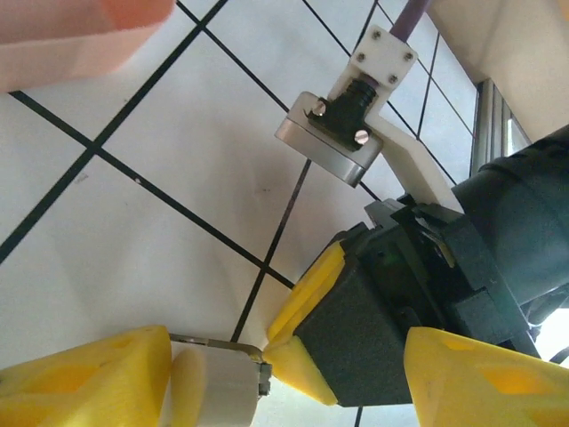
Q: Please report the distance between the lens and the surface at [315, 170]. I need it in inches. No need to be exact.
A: 9 in
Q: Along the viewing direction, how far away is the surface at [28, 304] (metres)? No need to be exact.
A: 0.12 m
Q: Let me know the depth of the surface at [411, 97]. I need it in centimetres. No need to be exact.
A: 34 cm
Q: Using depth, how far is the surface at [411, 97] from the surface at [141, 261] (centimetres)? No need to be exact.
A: 30 cm
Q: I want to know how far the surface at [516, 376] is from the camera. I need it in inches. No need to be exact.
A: 3 in
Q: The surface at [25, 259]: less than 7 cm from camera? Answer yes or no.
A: no
